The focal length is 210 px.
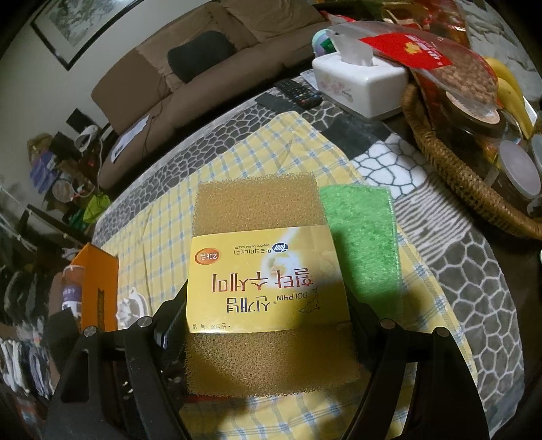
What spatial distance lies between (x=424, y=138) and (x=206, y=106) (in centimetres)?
94.8

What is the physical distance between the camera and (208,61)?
949 millimetres

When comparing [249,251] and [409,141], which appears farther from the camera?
[409,141]

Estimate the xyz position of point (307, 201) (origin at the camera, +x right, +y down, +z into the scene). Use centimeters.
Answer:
(2.4, -1.3, 11.8)

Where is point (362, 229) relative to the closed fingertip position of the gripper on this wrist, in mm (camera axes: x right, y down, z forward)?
(104, -31, 81)

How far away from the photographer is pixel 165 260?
13.36 inches

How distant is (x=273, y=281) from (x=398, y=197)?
0.727 ft

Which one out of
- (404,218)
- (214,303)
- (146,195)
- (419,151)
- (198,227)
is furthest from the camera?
(146,195)

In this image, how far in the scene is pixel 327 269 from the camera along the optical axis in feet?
0.311

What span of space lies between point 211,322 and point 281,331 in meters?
0.031

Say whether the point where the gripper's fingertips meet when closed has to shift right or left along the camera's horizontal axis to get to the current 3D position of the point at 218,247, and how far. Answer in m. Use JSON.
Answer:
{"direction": "left", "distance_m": 0.026}

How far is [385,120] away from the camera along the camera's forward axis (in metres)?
0.279

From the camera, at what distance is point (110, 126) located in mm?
1201

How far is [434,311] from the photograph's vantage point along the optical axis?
5.82 inches

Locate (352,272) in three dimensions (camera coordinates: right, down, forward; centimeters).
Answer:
(8.5, 4.8, 19.1)

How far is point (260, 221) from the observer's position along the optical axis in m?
0.112

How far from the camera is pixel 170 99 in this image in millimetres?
1007

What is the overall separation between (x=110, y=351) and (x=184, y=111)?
1.057m

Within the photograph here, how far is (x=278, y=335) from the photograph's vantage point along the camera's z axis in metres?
0.081

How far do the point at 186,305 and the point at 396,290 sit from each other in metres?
0.184

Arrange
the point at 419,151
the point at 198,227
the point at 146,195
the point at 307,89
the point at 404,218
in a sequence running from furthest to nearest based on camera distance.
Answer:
the point at 146,195 > the point at 307,89 > the point at 419,151 > the point at 404,218 > the point at 198,227

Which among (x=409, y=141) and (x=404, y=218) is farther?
(x=409, y=141)

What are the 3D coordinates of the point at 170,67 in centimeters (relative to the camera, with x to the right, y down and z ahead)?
(-61.3, -100.4, 94.6)

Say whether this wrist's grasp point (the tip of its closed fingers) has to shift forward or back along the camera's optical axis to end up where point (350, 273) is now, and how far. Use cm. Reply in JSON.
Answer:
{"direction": "forward", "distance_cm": 6.2}

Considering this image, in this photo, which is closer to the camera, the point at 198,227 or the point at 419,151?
the point at 198,227

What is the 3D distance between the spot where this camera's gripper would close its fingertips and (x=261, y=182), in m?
0.063

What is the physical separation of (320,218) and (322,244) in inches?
0.61
